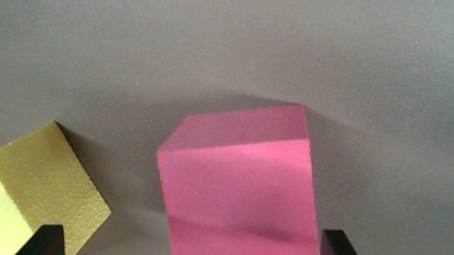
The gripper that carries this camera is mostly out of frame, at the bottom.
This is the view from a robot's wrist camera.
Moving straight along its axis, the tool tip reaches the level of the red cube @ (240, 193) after 8 millimeters.
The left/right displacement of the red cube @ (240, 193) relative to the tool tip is 18 millimeters right.
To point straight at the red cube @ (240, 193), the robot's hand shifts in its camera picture up.
